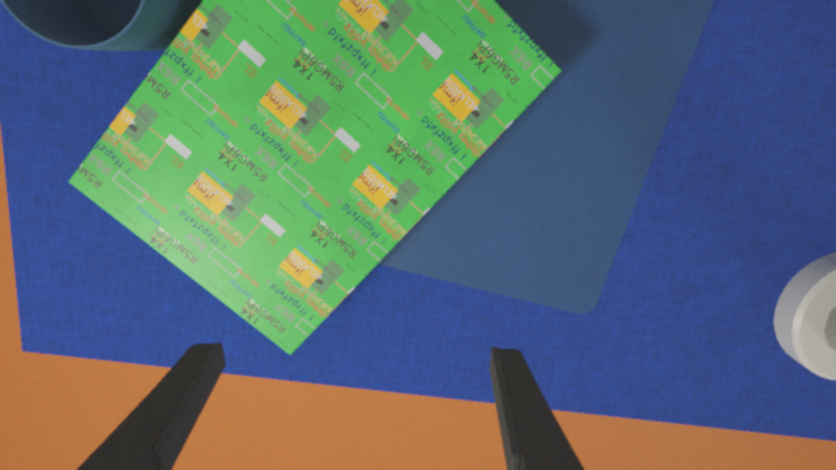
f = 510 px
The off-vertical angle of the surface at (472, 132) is 90°.
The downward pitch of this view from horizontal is 74°.
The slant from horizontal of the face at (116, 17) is 0°.
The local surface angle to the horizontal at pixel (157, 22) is 87°.
